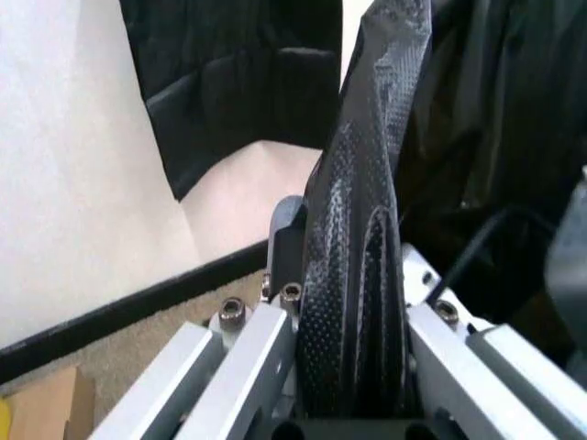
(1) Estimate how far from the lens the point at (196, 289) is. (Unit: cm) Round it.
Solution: about 59 centimeters
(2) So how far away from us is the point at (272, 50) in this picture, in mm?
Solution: about 428 millimeters
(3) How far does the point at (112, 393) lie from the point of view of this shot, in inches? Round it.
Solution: about 19 inches
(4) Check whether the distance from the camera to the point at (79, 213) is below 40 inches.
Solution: yes
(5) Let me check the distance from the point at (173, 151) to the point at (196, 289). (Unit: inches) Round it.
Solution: about 10 inches
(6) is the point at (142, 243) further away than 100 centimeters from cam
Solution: no
